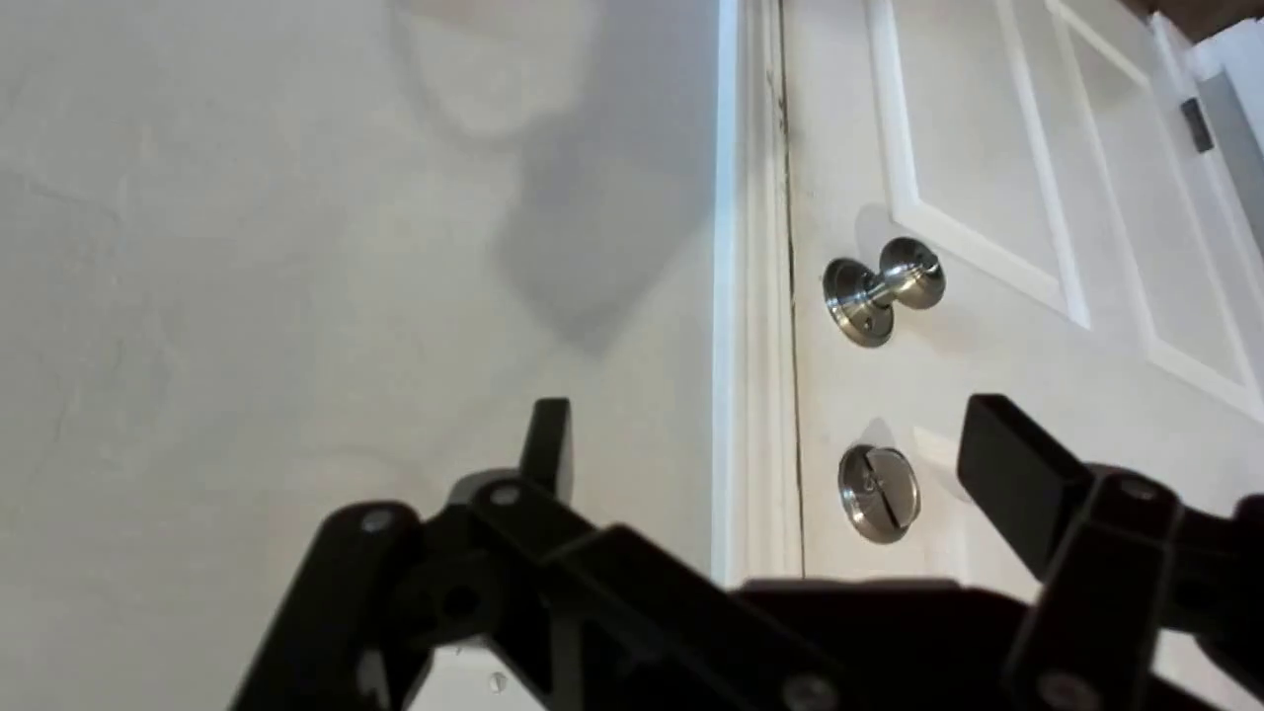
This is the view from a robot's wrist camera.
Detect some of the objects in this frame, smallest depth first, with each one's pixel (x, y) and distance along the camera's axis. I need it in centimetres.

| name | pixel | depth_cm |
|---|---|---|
| white door | [268, 270] | 29.8 |
| silver deadbolt lock | [880, 494] | 45.3 |
| silver door knob | [860, 300] | 52.1 |
| white door | [1103, 271] | 80.3 |
| metal door hinge | [1201, 134] | 122.0 |

